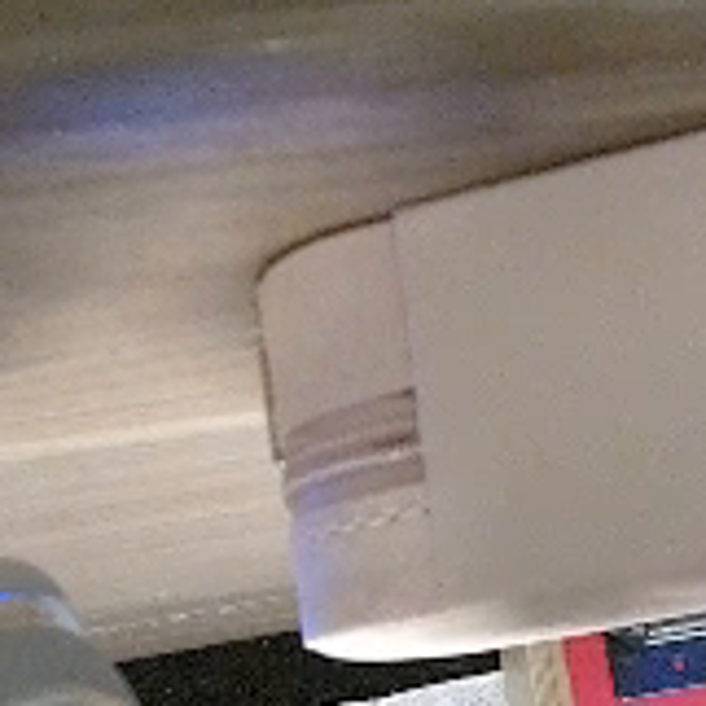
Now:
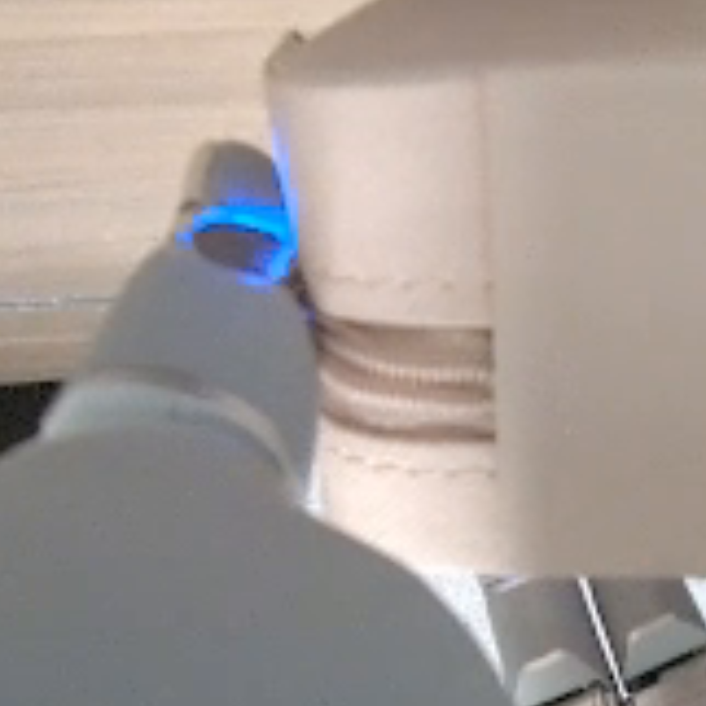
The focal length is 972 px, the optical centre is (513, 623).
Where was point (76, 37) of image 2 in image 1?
[159, 522]
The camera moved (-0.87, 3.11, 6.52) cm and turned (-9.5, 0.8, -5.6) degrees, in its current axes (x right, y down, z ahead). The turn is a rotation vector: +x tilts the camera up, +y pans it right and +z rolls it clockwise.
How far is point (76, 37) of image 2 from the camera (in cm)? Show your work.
Same point in image 1: (159, 522)
Lens distortion: small, but non-square pixels can throw off triangulation
Estimated depth ≈ 20.5 cm
